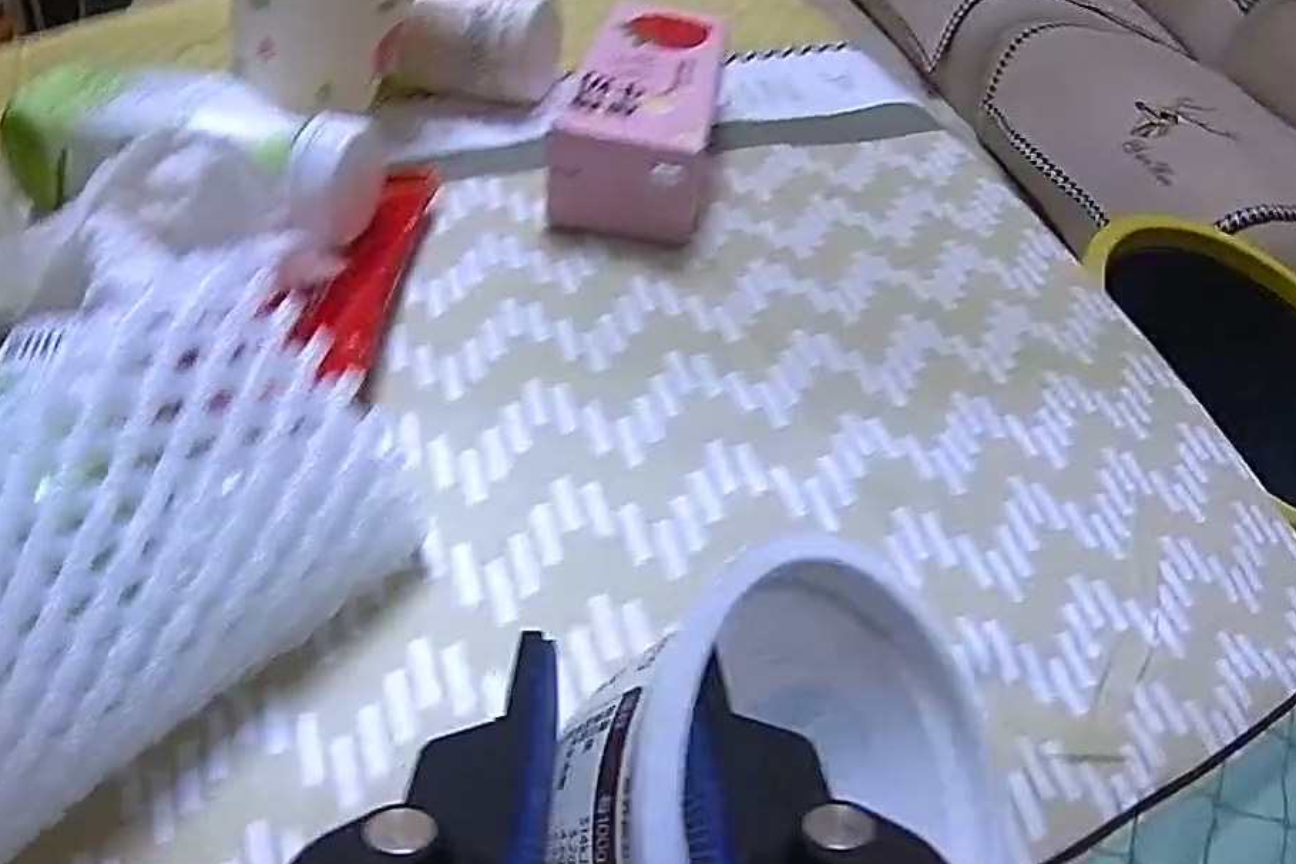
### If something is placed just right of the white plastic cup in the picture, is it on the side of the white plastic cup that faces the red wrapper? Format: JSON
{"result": "no"}

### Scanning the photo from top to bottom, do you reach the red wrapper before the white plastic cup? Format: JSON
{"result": "yes"}

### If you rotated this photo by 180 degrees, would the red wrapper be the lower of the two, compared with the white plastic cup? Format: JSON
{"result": "yes"}

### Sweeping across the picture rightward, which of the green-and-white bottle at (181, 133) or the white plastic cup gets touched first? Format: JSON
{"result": "the green-and-white bottle"}

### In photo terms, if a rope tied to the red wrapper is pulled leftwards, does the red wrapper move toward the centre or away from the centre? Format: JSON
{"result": "away from the centre"}

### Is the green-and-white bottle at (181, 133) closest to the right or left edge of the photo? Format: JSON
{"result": "left"}

